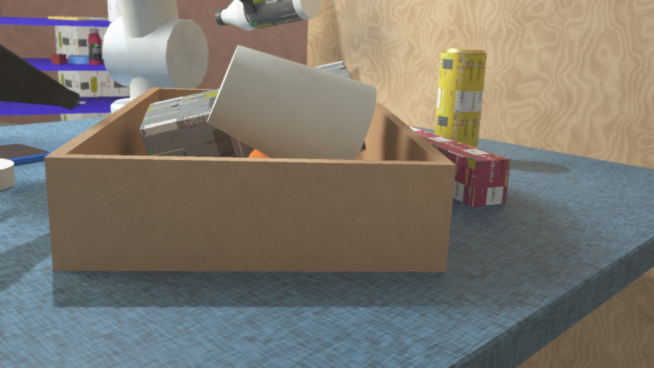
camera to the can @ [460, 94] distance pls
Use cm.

75.0 cm

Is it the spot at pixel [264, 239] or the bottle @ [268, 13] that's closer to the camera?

the spot at pixel [264, 239]

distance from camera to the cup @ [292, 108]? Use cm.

44.9 cm

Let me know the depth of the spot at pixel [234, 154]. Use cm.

56.9 cm

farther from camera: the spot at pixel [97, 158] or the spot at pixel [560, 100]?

the spot at pixel [560, 100]

